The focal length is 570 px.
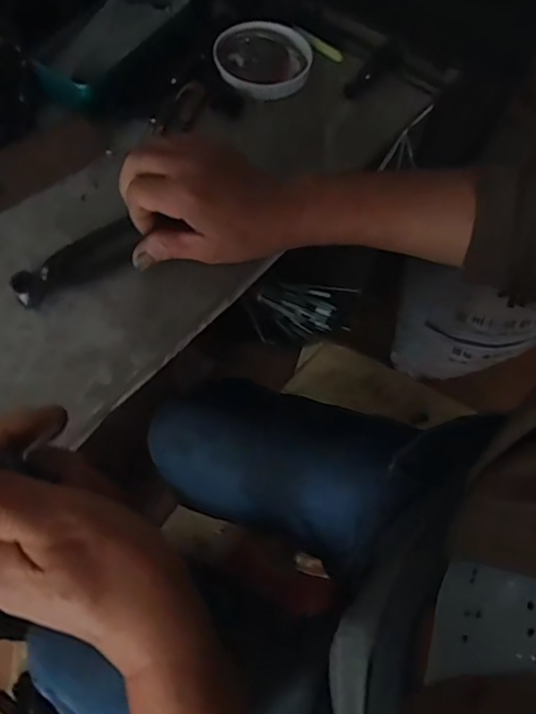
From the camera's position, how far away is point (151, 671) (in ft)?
0.712

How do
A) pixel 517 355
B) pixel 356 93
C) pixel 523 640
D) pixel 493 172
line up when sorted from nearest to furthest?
pixel 523 640, pixel 493 172, pixel 356 93, pixel 517 355

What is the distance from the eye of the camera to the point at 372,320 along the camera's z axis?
4.098 feet

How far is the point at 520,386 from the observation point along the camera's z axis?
1229mm

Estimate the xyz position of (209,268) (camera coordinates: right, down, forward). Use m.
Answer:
(-0.044, -0.067, 0.428)

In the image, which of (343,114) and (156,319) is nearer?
(156,319)

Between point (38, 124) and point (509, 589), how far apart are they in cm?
47.6

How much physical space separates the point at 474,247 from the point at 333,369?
2.849 ft

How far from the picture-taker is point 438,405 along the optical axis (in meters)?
1.260

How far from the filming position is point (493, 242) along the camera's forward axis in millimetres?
384

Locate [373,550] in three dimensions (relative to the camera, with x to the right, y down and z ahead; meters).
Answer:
(0.088, 0.161, 0.473)

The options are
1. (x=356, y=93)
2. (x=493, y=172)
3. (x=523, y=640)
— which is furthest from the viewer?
(x=356, y=93)

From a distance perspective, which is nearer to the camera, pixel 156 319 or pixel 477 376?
pixel 156 319

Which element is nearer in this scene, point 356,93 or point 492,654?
point 492,654

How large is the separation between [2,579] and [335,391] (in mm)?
1079

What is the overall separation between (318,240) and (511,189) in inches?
5.16

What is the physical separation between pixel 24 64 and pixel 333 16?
30.7cm

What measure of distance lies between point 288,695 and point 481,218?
1.278 ft

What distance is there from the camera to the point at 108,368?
0.387 metres

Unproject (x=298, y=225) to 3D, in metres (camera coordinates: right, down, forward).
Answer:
(0.022, -0.093, 0.401)

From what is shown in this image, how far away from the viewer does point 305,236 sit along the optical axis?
409mm

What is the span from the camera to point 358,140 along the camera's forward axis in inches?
23.14

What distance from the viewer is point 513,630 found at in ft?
0.787
